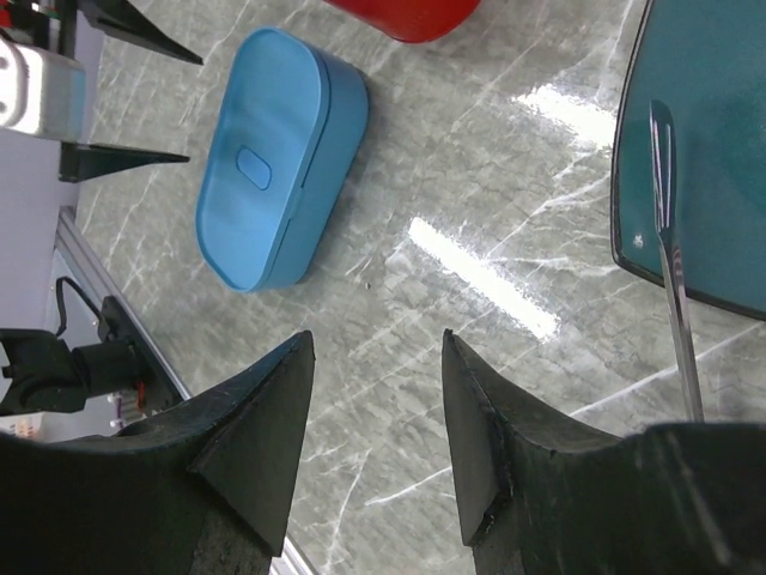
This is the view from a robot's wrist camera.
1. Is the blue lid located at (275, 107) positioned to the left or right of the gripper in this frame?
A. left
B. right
A
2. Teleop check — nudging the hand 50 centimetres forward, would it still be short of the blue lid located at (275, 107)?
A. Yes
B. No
B
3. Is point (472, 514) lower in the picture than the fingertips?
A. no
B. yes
B
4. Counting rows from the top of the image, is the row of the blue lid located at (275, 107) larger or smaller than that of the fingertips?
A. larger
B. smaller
B
